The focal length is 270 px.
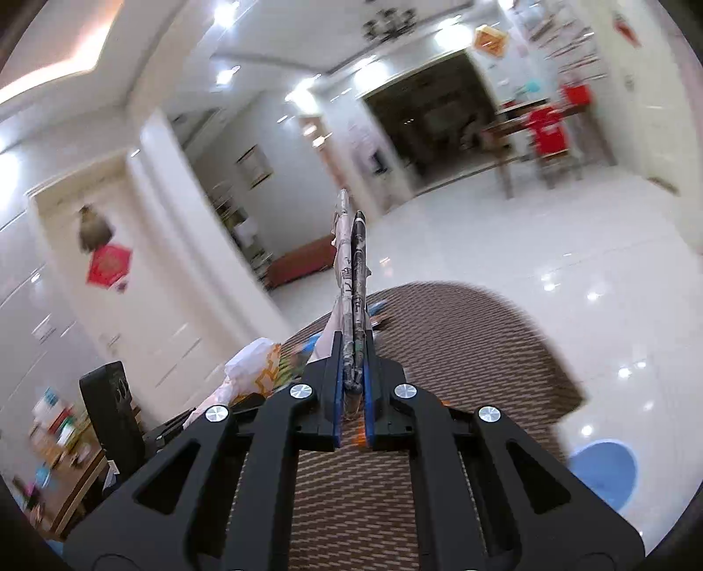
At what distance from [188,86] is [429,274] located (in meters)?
2.91

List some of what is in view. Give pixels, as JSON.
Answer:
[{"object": "folded newspaper", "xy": [352, 281]}]

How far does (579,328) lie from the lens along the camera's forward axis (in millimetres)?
887

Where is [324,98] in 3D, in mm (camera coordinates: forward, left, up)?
(4161, 495, 3128)

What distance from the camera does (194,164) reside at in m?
3.77

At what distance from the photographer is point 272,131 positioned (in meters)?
3.21

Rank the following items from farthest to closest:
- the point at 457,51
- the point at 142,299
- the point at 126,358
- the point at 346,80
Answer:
the point at 346,80 > the point at 457,51 > the point at 142,299 > the point at 126,358

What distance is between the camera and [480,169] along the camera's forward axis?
13.449 feet

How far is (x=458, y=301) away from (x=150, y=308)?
6.581 feet

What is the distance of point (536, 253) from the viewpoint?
153.2cm

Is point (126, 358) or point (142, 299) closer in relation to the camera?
point (126, 358)

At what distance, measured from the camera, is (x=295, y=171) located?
11.248 ft

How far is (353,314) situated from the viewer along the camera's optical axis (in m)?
0.11

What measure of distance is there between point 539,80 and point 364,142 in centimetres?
321.3

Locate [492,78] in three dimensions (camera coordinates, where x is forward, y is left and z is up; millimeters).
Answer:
(3103, -2259, 3116)

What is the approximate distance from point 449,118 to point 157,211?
490.5 centimetres

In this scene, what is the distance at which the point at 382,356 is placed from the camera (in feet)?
1.37

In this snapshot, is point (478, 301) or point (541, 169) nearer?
point (478, 301)
